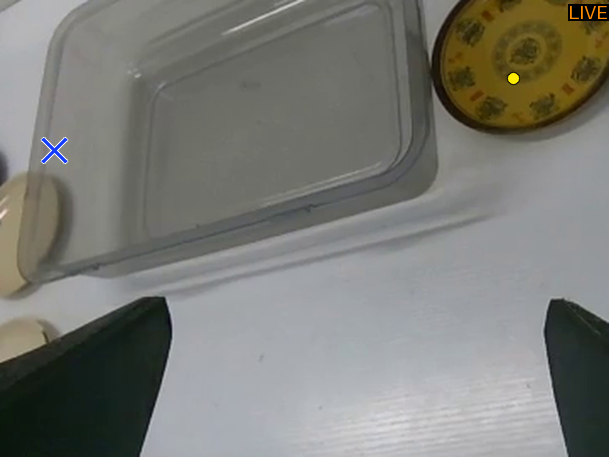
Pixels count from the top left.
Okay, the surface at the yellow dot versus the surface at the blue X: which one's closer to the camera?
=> The surface at the yellow dot
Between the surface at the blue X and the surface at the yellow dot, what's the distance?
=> About 0.454 metres
